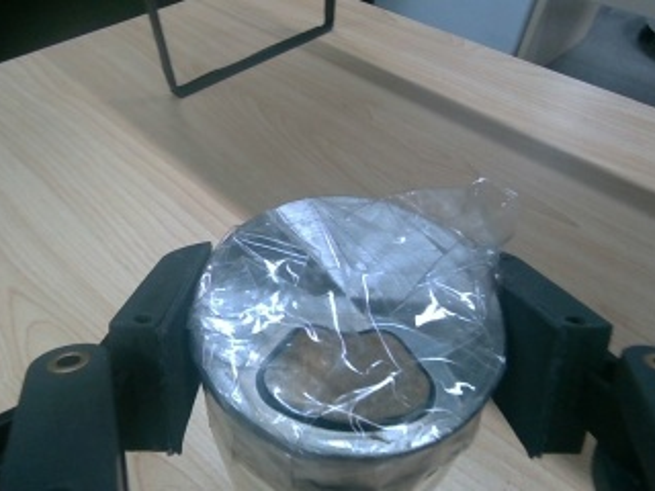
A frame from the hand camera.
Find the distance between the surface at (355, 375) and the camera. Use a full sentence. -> The depth of the surface at (355, 375) is 77mm.
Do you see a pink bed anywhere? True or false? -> False
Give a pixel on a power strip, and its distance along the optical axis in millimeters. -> There isn't a power strip in this view.
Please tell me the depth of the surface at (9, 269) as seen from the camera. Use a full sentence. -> The distance between the lens and the surface at (9, 269) is 332mm.
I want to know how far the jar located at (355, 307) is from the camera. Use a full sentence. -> Relative to the camera, the jar located at (355, 307) sits at a depth of 86mm.
